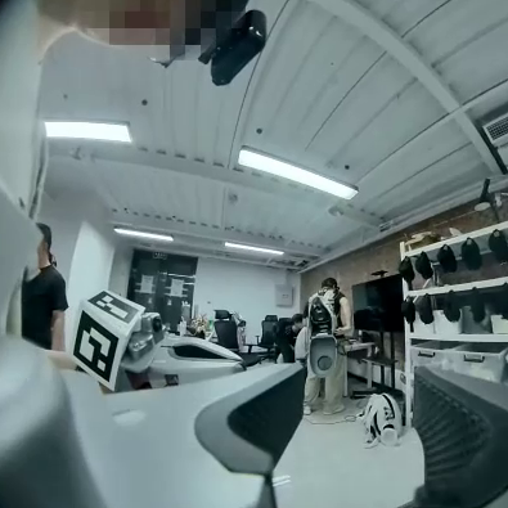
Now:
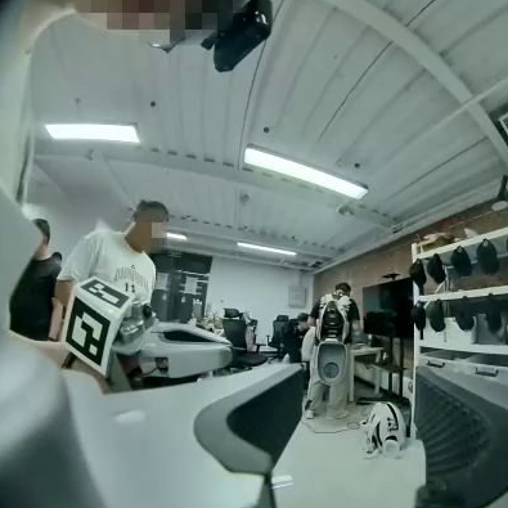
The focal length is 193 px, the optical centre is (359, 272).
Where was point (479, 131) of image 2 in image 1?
[464, 137]
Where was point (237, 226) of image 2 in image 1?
[224, 227]
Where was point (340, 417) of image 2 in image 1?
[336, 411]
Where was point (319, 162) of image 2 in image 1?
[310, 164]
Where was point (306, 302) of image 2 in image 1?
[294, 301]
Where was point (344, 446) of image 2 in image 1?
[342, 437]
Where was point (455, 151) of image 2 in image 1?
[441, 154]
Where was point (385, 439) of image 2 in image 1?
[383, 428]
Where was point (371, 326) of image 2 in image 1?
[360, 322]
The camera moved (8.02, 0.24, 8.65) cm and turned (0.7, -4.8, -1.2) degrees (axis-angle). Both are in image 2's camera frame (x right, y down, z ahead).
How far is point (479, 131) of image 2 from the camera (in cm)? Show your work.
Same point in image 1: (464, 137)
Lens distortion: too large to triangulate
Depth by eye ≈ 136.8 cm
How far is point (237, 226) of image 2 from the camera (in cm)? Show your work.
Same point in image 1: (224, 227)
Lens distortion: too large to triangulate
Depth by eye ≈ 342.3 cm
